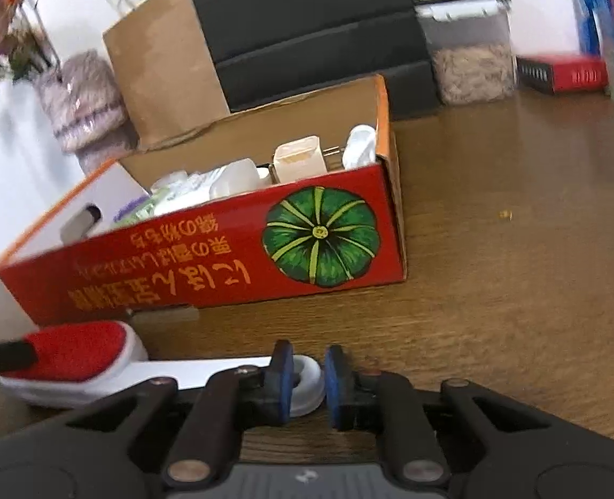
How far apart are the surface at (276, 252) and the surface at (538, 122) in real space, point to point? It's about 30.4 centimetres.
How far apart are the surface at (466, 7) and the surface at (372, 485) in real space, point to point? It's about 45.6 centimetres.
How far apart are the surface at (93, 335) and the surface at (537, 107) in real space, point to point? It's about 46.1 centimetres.
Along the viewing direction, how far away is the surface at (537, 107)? Close to 36.6 centimetres.
